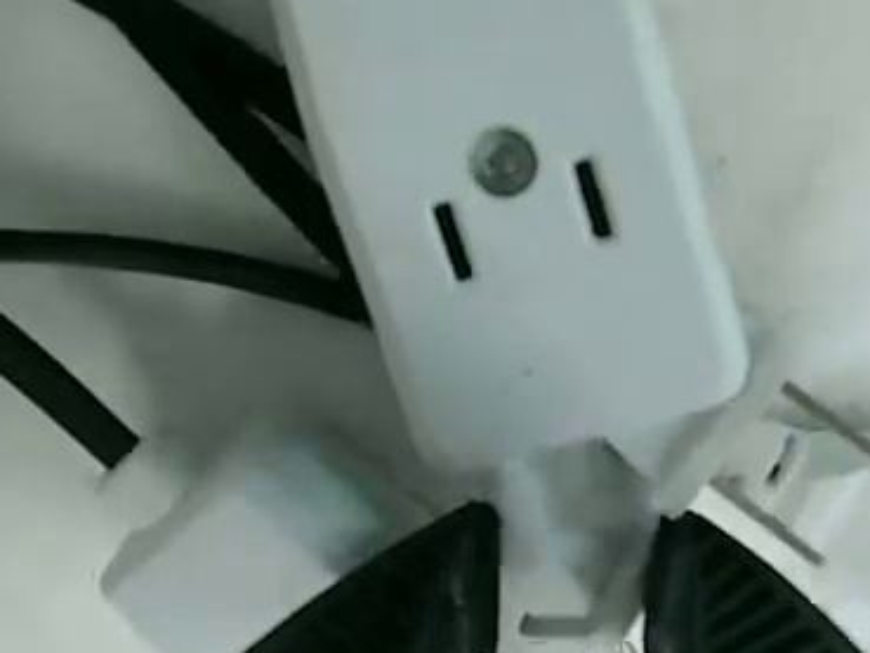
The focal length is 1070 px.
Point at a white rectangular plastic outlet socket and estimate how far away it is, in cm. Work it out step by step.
Pixel: (503, 154)
Edges: (331, 198), (675, 97)
Size in pixels = √((675 - 331)² + (198 - 97)²) = 359 px
Real size ≈ 3.0 cm
Distance from the camera = focal length · real size / size in pixels = 1070 · 3.0 / 359 = 8.9 cm
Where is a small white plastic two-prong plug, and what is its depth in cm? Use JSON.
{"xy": [576, 599], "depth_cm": 12.4}
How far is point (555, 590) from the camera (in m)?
0.12
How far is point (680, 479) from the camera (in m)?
0.12
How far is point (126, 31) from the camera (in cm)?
10.5
